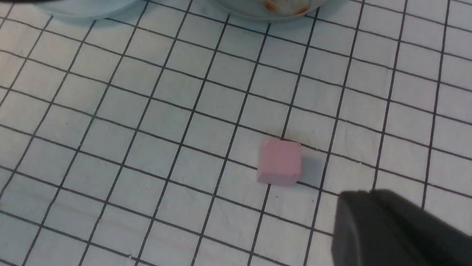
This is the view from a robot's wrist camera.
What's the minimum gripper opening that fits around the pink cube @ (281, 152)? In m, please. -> ~0.038 meters
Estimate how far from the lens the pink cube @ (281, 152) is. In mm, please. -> ~411 millimeters
